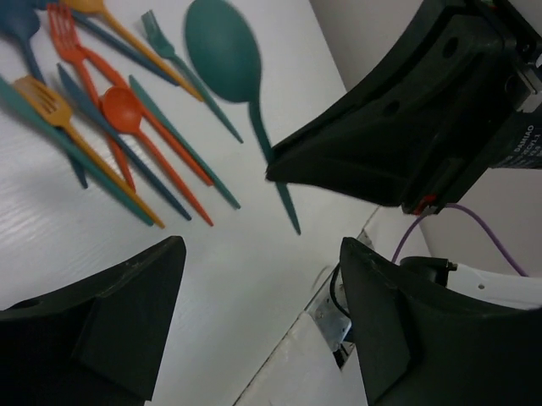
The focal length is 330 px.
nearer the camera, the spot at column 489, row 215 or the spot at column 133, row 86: The spot at column 133, row 86.
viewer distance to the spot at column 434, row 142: 0.154 m.
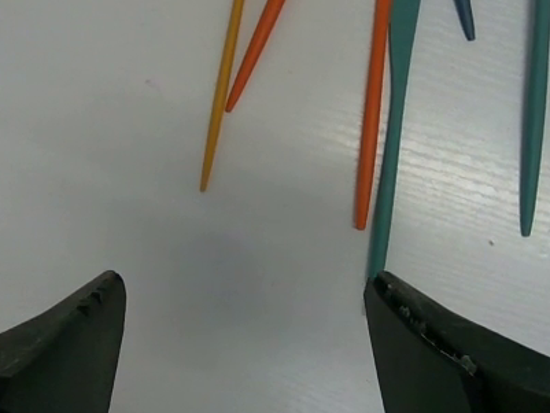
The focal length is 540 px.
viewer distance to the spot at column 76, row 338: 0.105 m.
